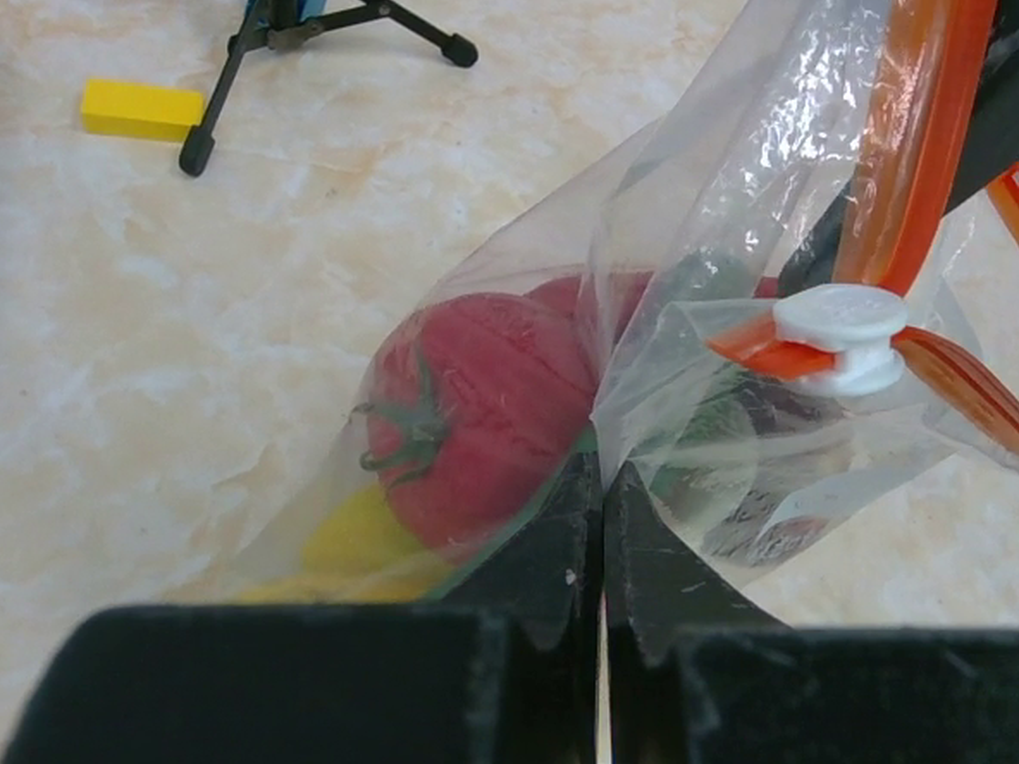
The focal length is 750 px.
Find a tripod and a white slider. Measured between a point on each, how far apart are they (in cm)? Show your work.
Tripod: pixel (284, 7), depth ≈ 39.5 cm
White slider: pixel (840, 336), depth ≈ 8.9 cm
Offset across the image ≈ 27.8 cm
Depth offset = 39.5 - 8.9 = 30.6 cm
Total distance = √(offset across the image² + depth offset²) = √(27.8² + 30.6²) = 41.3 cm
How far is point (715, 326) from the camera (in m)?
0.107
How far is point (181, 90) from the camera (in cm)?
38.4
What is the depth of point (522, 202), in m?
0.428
